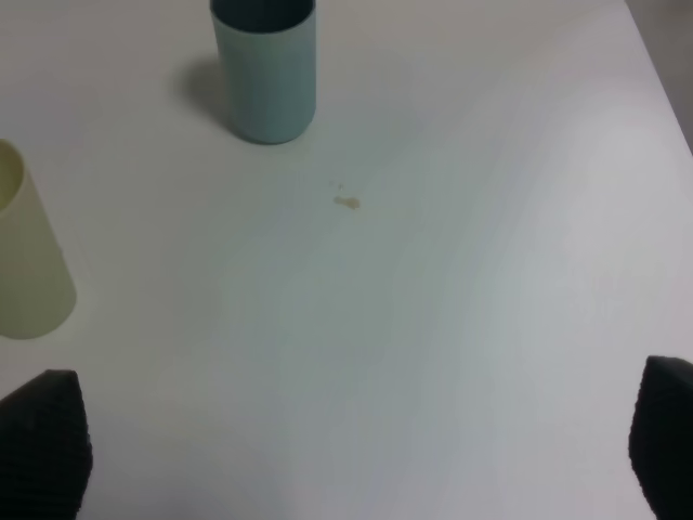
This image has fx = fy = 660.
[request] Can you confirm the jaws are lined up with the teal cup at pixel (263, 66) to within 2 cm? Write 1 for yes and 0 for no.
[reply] 0
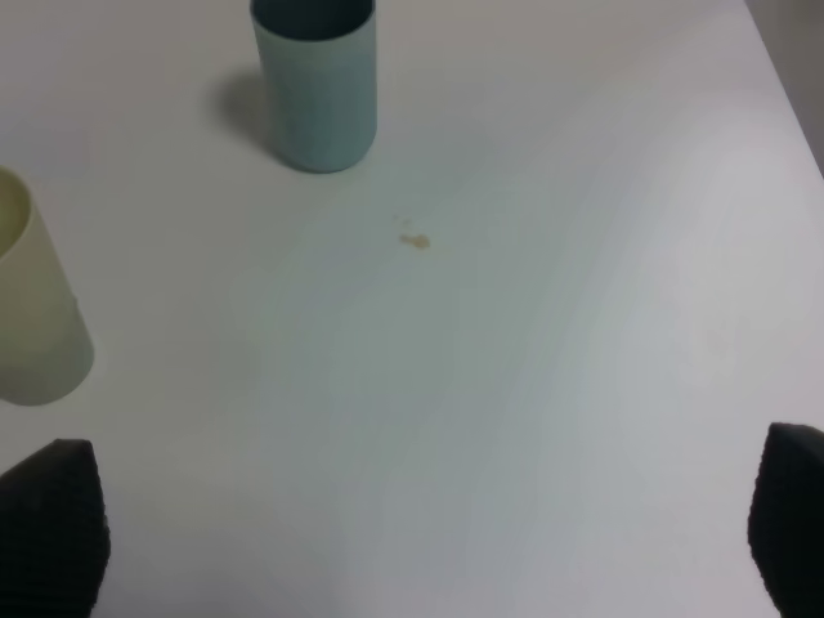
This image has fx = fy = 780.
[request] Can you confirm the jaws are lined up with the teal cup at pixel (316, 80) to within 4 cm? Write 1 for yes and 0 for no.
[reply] 0
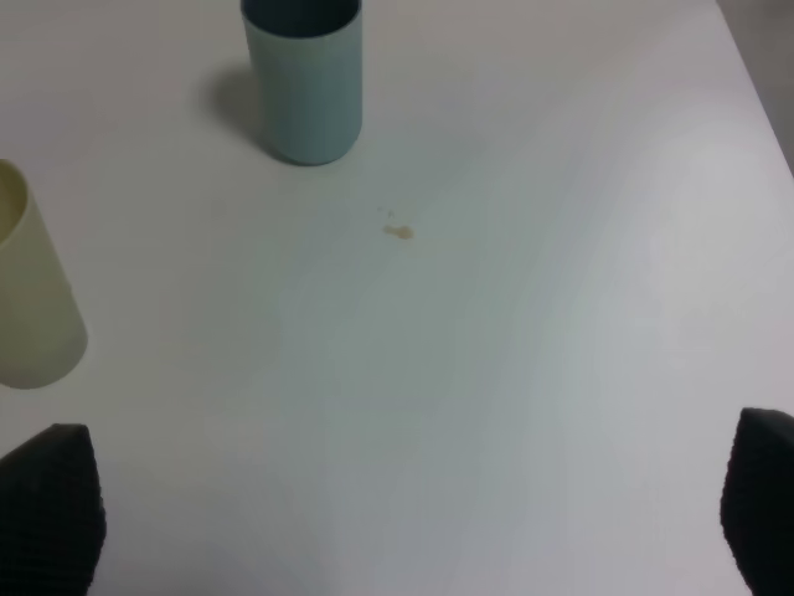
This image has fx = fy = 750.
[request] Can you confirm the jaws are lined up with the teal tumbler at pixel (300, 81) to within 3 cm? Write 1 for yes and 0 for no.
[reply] 0
